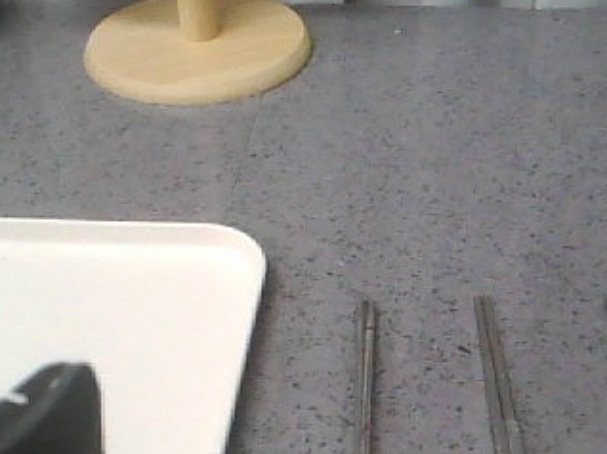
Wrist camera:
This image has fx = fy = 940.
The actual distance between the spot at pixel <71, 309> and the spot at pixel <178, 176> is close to 0.111 m.
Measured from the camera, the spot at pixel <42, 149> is 0.545 m away.
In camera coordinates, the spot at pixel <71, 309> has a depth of 0.437 m.
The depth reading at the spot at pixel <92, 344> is 0.419 m.
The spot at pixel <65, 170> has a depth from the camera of 0.529 m.
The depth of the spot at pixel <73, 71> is 0.618 m.
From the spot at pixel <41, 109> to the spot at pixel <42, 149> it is 0.047 m.
